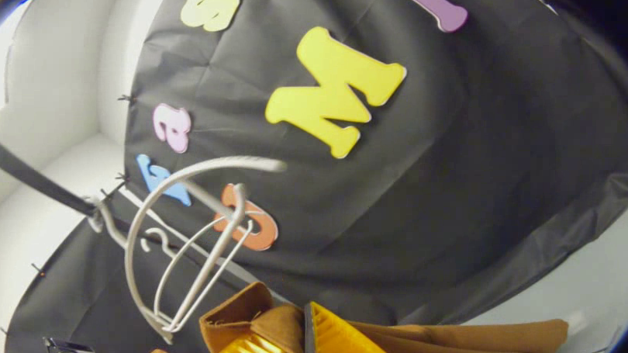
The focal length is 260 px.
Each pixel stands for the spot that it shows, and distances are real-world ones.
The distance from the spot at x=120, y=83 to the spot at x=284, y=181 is 151.8 cm.
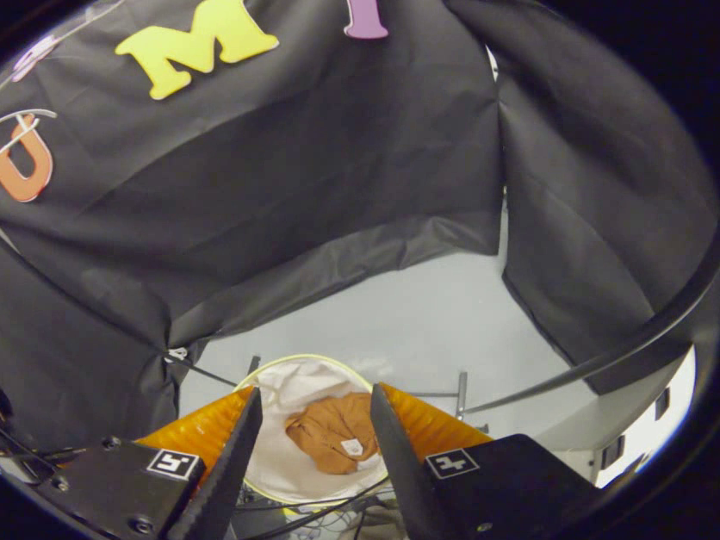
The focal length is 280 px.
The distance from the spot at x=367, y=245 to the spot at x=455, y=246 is 36.3 cm.
